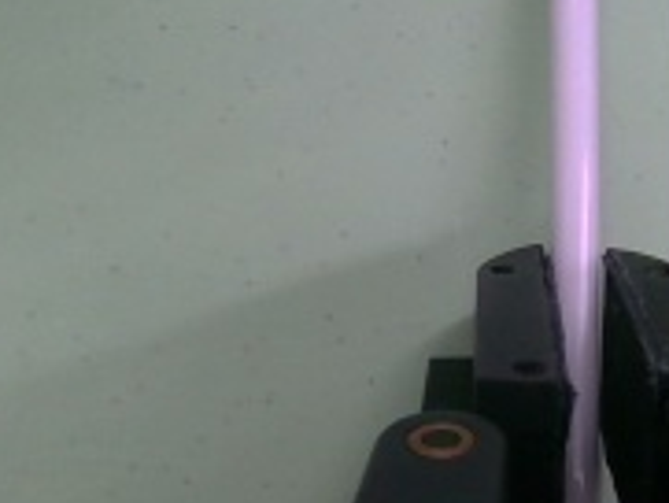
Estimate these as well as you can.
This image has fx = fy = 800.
Input: Estimate, in the real 3D scene, the distance from pixel (223, 245) to pixel (231, 101). (Unit: mm) Tell me briefly.
Output: Around 20 mm, point to point.
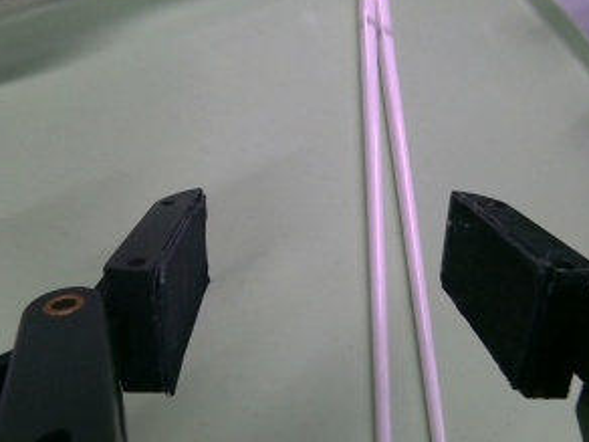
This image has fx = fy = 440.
Input: Estimate, in the real 3D scene, the distance from pixel (424, 321) to pixel (577, 311). (Unit: mm) Tell me briefly.
Output: Around 102 mm, point to point.
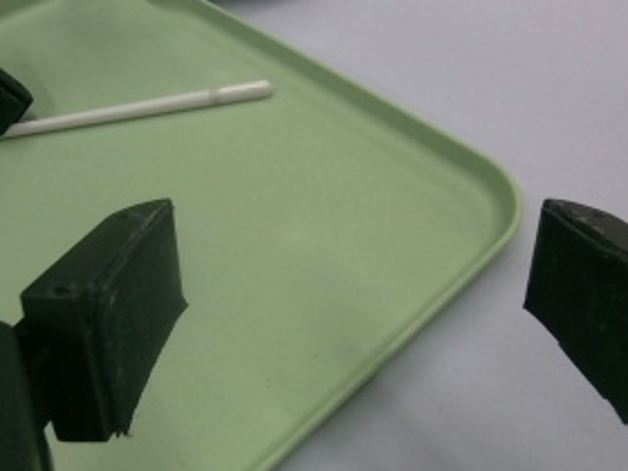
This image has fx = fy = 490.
Input: Estimate, in the real 3D scene, the distance from pixel (389, 196) to pixel (75, 256). (Unit: mm) Tell me briefly.
Output: Around 150 mm, point to point.
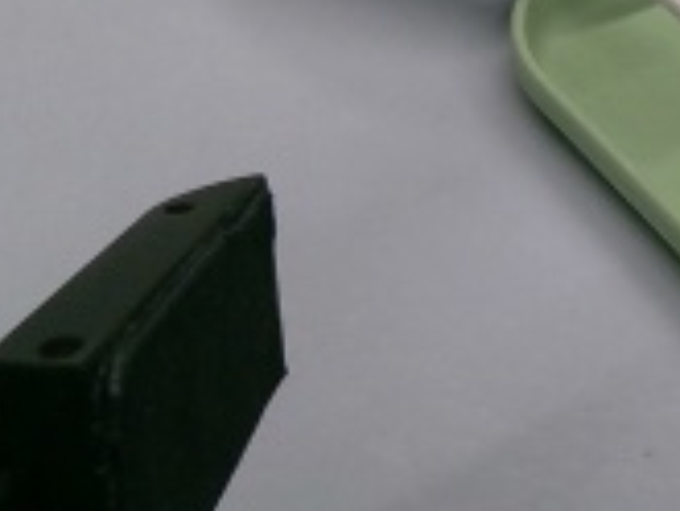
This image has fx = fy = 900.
Input: Estimate, in the real 3D scene, the distance from pixel (117, 294) to pixel (340, 2). (Unit: mm) Tell me briefly.
Output: Around 173 mm, point to point.
